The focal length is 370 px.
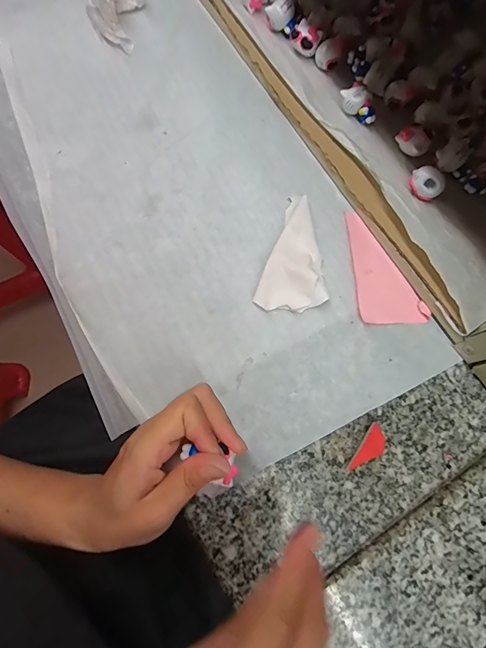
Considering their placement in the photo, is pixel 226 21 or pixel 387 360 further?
pixel 226 21

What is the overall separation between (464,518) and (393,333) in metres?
0.140

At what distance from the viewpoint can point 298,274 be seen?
28.4 cm

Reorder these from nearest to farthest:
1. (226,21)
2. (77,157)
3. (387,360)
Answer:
1. (387,360)
2. (77,157)
3. (226,21)

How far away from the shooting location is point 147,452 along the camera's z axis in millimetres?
194

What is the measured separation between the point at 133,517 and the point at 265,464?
98mm

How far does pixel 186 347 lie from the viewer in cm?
27.5

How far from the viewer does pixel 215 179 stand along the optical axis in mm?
320

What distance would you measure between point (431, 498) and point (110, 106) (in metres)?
0.417

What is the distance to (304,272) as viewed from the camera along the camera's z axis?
28.5cm

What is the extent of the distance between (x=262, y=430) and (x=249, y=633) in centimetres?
12.5

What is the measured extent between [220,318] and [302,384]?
0.080 metres

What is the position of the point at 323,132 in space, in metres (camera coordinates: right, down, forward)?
(0.069, -0.164, 0.314)

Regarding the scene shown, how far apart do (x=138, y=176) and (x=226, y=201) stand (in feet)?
0.257

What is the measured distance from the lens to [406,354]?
284 mm

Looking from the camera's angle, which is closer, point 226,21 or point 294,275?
point 294,275

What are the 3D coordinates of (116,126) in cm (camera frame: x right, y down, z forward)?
(-11.3, -17.6, 32.7)

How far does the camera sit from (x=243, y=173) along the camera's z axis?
323 mm

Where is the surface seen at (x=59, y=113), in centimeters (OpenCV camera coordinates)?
(-16.5, -18.9, 32.9)

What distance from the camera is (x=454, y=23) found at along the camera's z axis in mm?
345

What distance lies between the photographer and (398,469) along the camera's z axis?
26.6 centimetres

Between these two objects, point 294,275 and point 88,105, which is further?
point 88,105

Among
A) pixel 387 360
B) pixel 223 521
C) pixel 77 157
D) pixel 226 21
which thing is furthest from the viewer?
pixel 226 21
